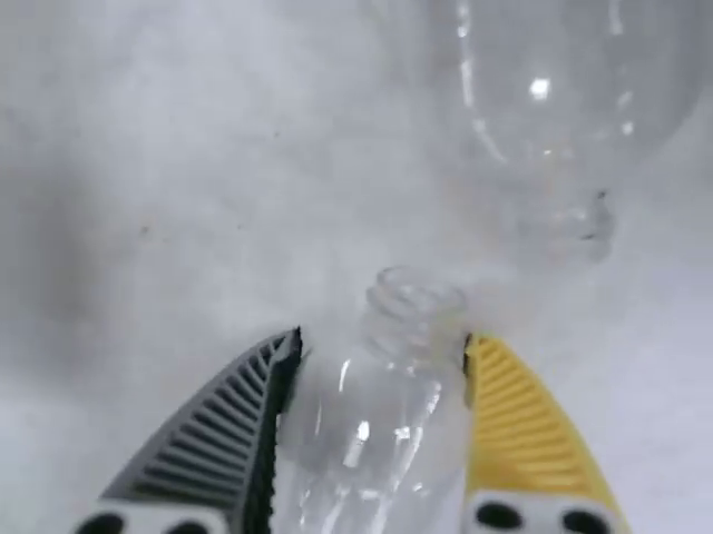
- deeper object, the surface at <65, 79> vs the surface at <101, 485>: The surface at <101, 485>.
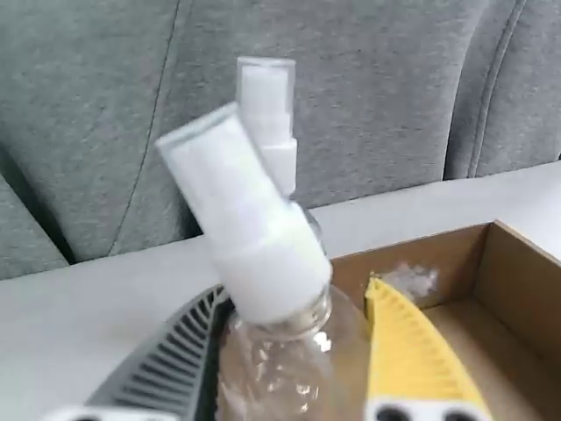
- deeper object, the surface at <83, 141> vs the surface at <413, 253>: The surface at <83, 141>.
